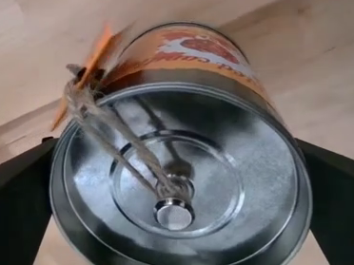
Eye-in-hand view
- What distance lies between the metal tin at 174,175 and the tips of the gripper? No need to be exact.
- Approximately 0.02 m.
